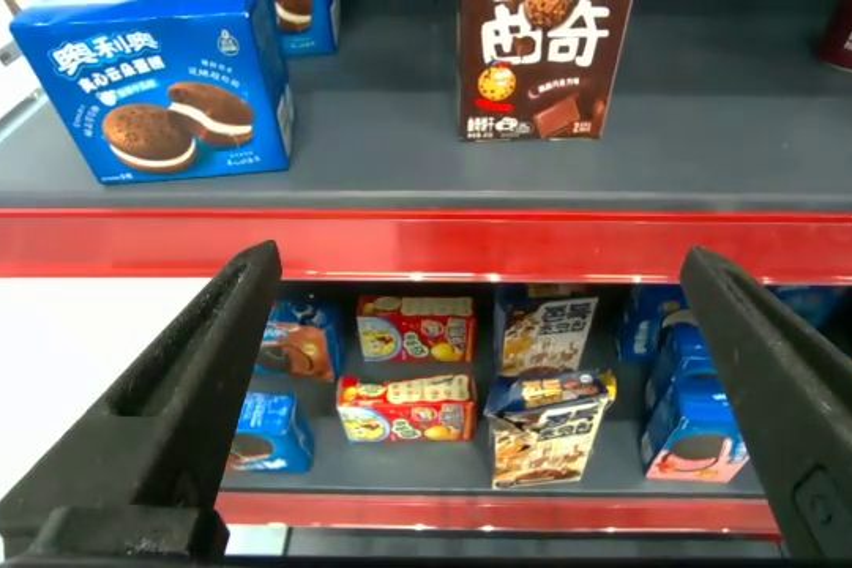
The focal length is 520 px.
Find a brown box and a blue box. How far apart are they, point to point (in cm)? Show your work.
Brown box: at (543, 71), depth ≈ 29.8 cm
Blue box: at (156, 87), depth ≈ 26.5 cm
Difference across the image ≈ 20.8 cm
Depth difference = 29.8 − 26.5 = 3.3 cm
Distance = √(difference across the image² + depth difference²) = √(20.8² + 3.3²) = 21.1 cm
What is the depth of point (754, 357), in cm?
9.7
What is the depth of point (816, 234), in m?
0.286
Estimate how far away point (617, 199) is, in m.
0.288
